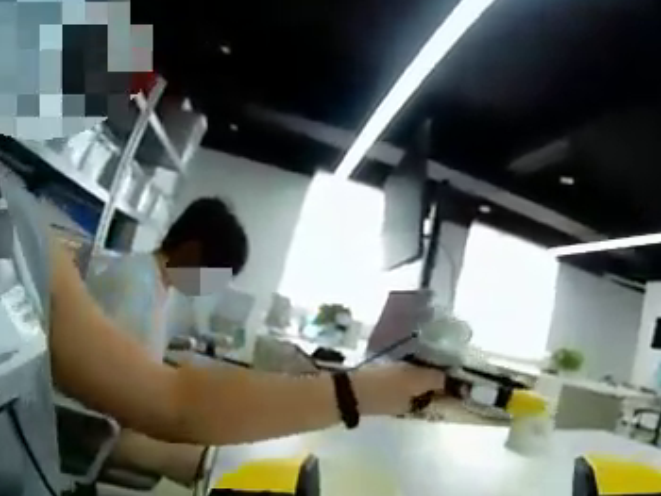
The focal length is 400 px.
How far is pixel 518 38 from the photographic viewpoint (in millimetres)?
2228

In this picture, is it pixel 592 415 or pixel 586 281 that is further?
pixel 586 281

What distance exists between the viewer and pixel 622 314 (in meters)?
5.506

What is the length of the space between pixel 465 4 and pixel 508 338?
4.869 meters

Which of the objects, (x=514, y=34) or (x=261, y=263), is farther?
(x=261, y=263)

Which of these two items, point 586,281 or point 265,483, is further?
point 586,281

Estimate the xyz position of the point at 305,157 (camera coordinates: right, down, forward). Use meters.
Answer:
(-0.374, -1.207, 5.304)

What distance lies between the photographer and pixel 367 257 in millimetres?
5295

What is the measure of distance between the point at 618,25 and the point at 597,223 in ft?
11.224

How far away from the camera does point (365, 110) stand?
12.446ft

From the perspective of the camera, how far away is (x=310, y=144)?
15.946ft

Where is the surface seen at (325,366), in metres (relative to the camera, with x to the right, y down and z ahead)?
(-0.019, 0.297, 0.985)

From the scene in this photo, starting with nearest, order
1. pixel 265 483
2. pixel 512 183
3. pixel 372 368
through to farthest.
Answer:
1. pixel 265 483
2. pixel 372 368
3. pixel 512 183

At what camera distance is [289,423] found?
46.5 cm

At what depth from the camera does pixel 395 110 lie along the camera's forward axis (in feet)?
9.997

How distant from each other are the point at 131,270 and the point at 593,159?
3.793 m

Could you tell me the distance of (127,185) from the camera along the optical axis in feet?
7.752

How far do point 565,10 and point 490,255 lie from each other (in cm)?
418.5

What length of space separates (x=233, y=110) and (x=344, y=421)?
4.412 meters

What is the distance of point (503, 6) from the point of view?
2.017 metres

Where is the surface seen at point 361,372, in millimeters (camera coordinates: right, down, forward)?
(36, 159, 498)

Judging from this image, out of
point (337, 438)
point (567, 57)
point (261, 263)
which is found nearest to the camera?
point (337, 438)

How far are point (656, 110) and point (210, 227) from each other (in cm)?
305.0
